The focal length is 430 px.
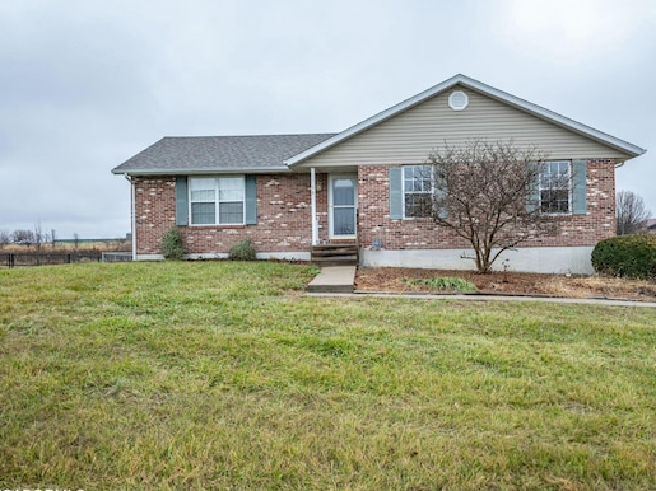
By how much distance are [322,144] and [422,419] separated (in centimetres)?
1030

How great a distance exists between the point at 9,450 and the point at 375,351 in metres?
3.24

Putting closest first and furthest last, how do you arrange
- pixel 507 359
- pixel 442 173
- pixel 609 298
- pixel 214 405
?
pixel 214 405, pixel 507 359, pixel 609 298, pixel 442 173

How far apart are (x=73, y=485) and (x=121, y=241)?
36891 mm

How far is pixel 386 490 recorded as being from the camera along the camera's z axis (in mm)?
2444

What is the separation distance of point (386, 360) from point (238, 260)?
9.79 metres

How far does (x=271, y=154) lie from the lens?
14.9 metres

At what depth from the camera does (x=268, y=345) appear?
198 inches

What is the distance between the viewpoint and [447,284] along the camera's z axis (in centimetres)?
905

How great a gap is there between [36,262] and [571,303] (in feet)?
75.0

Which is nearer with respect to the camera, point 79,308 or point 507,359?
point 507,359

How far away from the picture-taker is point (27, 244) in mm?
34664

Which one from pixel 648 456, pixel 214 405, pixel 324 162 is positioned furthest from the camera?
pixel 324 162

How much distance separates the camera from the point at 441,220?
431 inches

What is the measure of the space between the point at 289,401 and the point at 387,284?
5969 mm

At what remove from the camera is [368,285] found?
9.30 m

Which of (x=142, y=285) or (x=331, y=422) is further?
(x=142, y=285)

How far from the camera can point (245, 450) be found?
2891mm

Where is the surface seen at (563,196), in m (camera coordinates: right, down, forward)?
(6.70, -1.39, 12.00)

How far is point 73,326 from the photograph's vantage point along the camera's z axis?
5.83 metres

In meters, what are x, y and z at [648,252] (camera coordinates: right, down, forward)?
(7.65, 0.17, 9.95)

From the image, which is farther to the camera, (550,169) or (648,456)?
(550,169)

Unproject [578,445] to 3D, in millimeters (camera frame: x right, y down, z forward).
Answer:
(1718, 1373, 2873)
